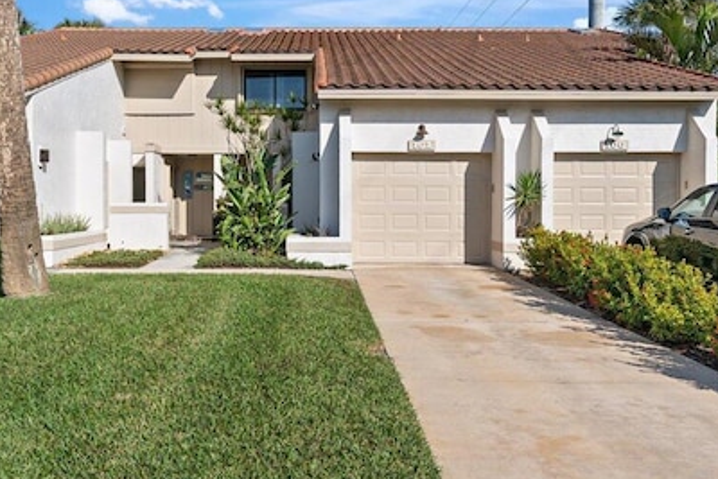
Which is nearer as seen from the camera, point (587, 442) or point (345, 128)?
point (587, 442)

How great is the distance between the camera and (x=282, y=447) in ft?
12.9

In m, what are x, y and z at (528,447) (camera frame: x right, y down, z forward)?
(1.10, 1.36, 4.37)

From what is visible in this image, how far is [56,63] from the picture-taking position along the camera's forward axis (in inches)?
547

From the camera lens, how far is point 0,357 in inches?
225

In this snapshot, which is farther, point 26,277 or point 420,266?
point 420,266

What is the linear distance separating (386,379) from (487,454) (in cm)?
137

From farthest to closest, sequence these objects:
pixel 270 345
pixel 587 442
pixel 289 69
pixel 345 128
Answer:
1. pixel 289 69
2. pixel 345 128
3. pixel 270 345
4. pixel 587 442

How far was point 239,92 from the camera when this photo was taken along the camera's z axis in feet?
56.8

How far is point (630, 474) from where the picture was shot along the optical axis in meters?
4.02

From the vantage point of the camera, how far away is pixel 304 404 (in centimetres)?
468

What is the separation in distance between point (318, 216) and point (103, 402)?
10.1 metres

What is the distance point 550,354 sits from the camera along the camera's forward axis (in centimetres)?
670

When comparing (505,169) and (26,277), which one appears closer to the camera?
(26,277)

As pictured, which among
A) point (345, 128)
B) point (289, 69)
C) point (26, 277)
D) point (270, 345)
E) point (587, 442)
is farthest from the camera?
point (289, 69)

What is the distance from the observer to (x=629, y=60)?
16.1 meters

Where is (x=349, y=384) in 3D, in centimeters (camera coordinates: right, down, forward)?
(-9, 116, 521)

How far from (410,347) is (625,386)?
2038mm

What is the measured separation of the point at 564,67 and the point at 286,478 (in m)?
13.6

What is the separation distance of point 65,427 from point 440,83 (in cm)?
1043

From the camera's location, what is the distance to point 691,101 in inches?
522

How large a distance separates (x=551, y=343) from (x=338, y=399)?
126 inches

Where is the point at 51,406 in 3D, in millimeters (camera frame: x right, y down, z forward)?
(-2242, 1212, 4555)
